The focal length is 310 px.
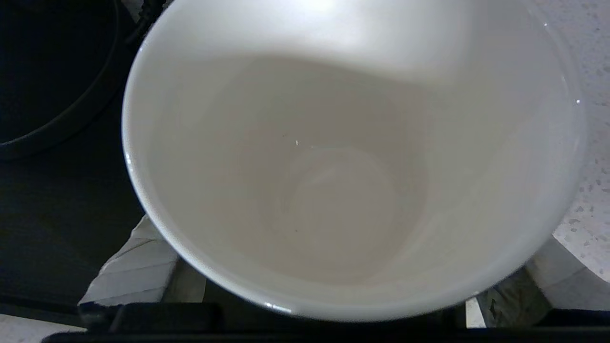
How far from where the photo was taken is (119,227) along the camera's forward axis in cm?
16.7

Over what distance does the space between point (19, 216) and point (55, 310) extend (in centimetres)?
6.0

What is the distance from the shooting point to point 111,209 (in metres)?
0.17

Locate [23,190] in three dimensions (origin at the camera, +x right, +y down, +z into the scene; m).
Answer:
(-0.167, 0.009, 0.180)

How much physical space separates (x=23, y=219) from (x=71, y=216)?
0.097ft

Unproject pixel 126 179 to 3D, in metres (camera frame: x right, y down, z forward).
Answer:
(-0.102, 0.003, 0.175)

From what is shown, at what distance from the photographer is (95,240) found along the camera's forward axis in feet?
0.55

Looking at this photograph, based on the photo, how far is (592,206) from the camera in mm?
149

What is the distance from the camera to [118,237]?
0.542 ft

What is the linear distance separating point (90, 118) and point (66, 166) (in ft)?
0.10

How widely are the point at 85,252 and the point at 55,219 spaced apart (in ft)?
0.10

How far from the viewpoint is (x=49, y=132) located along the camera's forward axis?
0.597ft

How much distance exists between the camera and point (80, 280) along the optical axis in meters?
0.16

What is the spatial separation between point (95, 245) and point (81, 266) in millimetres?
12

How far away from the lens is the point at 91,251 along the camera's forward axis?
165 mm

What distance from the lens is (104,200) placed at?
0.17 metres

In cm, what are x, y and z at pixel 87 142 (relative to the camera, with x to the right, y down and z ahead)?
(-13.2, -1.9, 18.4)
